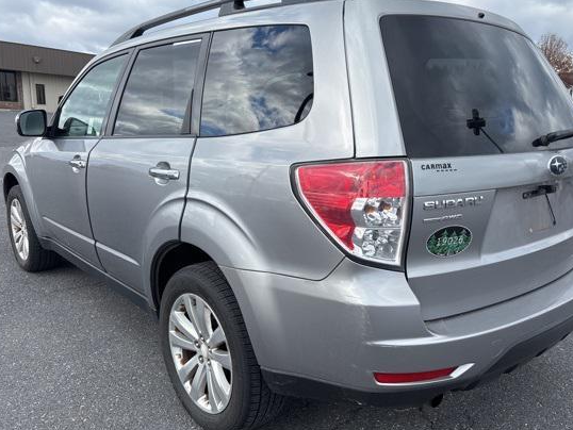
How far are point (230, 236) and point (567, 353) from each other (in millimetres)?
2252

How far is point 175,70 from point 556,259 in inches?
80.0

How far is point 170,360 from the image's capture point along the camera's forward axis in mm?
2553

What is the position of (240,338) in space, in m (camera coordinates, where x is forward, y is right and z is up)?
(2.07, -0.18, -0.50)

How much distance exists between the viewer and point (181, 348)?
251 centimetres

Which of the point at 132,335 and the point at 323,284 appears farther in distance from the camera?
the point at 132,335

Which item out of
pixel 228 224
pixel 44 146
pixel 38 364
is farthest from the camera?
pixel 44 146

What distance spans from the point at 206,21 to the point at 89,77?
1.37 m

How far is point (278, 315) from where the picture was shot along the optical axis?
190 centimetres

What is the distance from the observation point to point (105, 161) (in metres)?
2.94

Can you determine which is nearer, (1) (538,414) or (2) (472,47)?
(2) (472,47)

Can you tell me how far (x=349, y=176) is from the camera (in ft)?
5.67

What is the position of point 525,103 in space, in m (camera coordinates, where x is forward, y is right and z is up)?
(2.15, 1.00, 0.47)

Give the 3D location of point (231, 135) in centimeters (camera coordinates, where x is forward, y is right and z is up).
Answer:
(220, -23, 34)

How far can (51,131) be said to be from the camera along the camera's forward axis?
12.4 feet

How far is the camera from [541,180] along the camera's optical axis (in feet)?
6.69

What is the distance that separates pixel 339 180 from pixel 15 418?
1.96 metres

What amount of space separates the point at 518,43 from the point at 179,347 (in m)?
2.12

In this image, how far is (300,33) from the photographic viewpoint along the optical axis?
6.75ft

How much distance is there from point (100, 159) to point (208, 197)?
45.3 inches

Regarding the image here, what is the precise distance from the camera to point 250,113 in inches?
85.4

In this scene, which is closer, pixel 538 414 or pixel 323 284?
pixel 323 284

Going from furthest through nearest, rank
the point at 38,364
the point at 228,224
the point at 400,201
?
the point at 38,364 → the point at 228,224 → the point at 400,201
